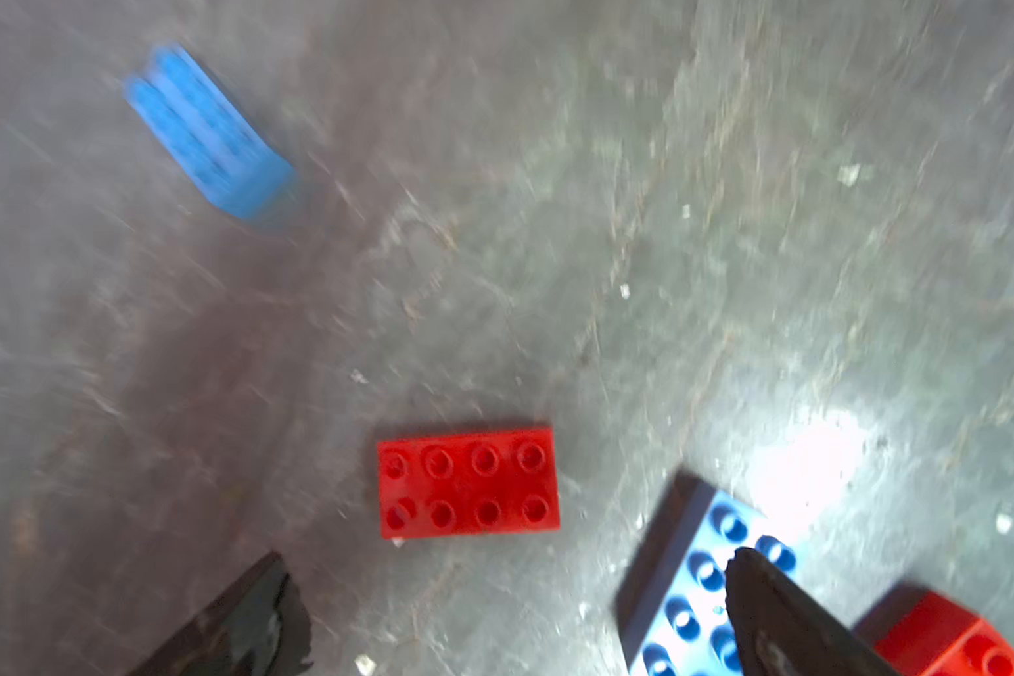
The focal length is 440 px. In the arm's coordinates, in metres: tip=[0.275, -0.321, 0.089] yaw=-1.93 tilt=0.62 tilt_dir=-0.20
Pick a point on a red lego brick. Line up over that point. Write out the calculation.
Red lego brick: at (463, 484)
Where the gripper would land: (528, 504)
Gap right in the image ~ -0.023 m
Gap up in the image ~ 0.005 m
Image right, in the arm's axes = (cos(yaw), sin(yaw)) = (cos(-1.93), sin(-1.93)) = (-0.352, -0.936)
Image up, in the arm's axes = (-sin(yaw), cos(yaw)) = (0.936, -0.352)
Move = gap right * image right + gap up * image up = -0.023 * (-0.352, -0.936) + 0.005 * (0.936, -0.352) = (0.013, 0.020) m
New position = tip + move = (0.275, -0.321) + (0.013, 0.020) = (0.288, -0.301) m
Distance to move = sqrt(0.013**2 + 0.020**2) = 0.024 m
Lined up before the move (within 0.02 m)? 0.024 >= 0.02, so no
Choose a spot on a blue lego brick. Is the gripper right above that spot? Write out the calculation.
Blue lego brick: at (231, 164)
Where the gripper would land: (528, 504)
Gap right in the image ~ -0.118 m
Gap up in the image ~ 0.120 m
Image right, in the arm's axes = (cos(yaw), sin(yaw)) = (cos(-1.93), sin(-1.93)) = (-0.352, -0.936)
Image up, in the arm's axes = (-sin(yaw), cos(yaw)) = (0.936, -0.352)
Move = gap right * image right + gap up * image up = -0.118 * (-0.352, -0.936) + 0.120 * (0.936, -0.352) = (0.154, 0.068) m
New position = tip + move = (0.275, -0.321) + (0.154, 0.068) = (0.429, -0.253) m
Distance to move = sqrt(0.154**2 + 0.068**2) = 0.168 m
Lined up (within 0.02 m)? 0.168 >= 0.02, so no
